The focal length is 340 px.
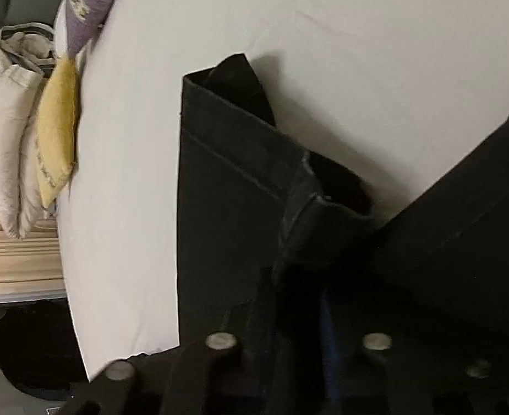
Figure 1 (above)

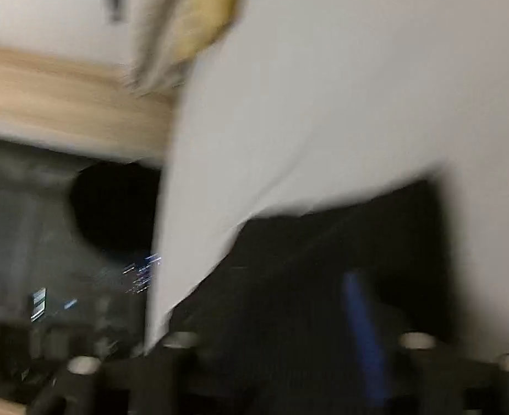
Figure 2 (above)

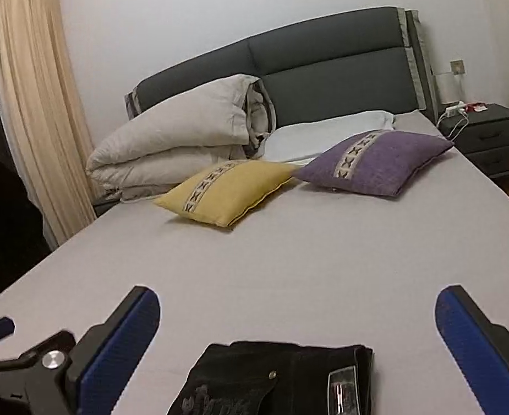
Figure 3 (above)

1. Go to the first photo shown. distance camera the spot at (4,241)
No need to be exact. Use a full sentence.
Along the camera's viewing axis, the spot at (4,241) is 7 feet out.
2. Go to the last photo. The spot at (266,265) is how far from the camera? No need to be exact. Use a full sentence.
The picture puts the spot at (266,265) at a depth of 3 feet.
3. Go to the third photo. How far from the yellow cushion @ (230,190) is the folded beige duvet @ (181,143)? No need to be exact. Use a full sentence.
The folded beige duvet @ (181,143) and the yellow cushion @ (230,190) sit about 2 feet from each other.
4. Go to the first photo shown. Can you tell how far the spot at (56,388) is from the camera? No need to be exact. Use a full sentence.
The distance from the camera to the spot at (56,388) is 5 feet.
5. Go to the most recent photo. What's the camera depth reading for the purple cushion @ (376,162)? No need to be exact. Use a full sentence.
The scene depth at the purple cushion @ (376,162) is 3 feet.
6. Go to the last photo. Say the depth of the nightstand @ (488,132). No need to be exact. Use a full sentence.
The distance between the camera and the nightstand @ (488,132) comes out to 5 feet.
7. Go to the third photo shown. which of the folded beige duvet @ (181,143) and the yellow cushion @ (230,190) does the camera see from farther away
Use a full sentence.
From the camera's viewpoint, the farther of the folded beige duvet @ (181,143) and the yellow cushion @ (230,190) is the folded beige duvet.
